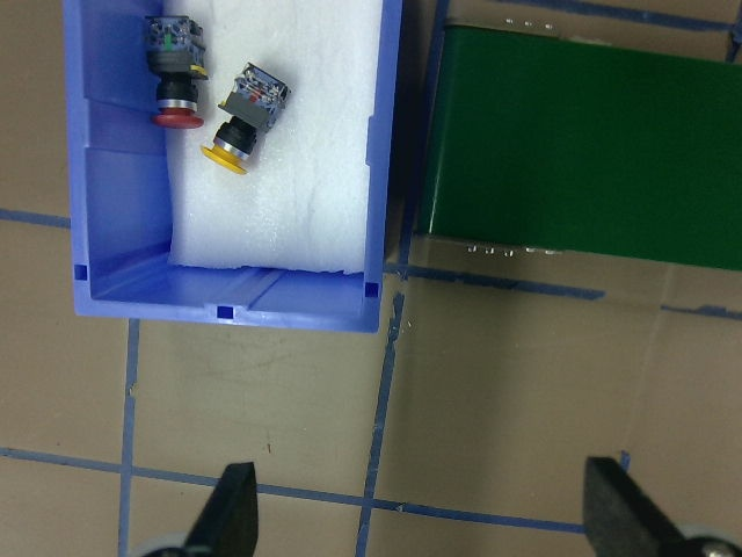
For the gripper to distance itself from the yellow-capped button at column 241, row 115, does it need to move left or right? right
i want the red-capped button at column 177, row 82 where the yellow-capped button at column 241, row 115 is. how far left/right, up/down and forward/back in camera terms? right 48 mm, down 25 mm, back 0 mm
